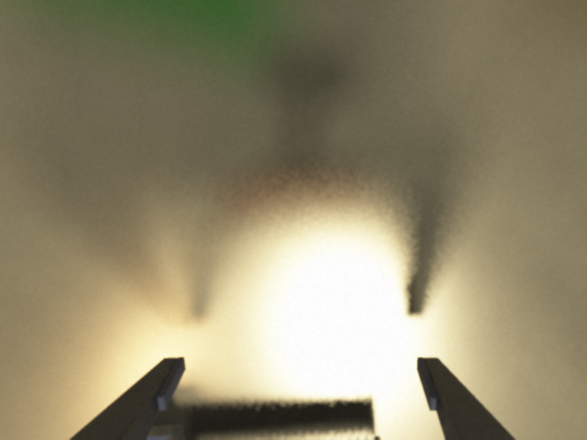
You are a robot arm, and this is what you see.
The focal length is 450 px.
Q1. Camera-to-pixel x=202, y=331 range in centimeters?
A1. Roughly 16 centimeters

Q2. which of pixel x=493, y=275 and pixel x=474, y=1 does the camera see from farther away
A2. Pixel x=493, y=275

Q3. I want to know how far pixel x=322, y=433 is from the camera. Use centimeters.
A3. Roughly 17 centimeters

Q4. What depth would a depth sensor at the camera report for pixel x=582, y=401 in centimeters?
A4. Roughly 17 centimeters

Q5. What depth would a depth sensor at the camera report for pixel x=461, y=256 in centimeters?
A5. Roughly 15 centimeters

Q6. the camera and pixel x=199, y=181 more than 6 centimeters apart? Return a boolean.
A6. True

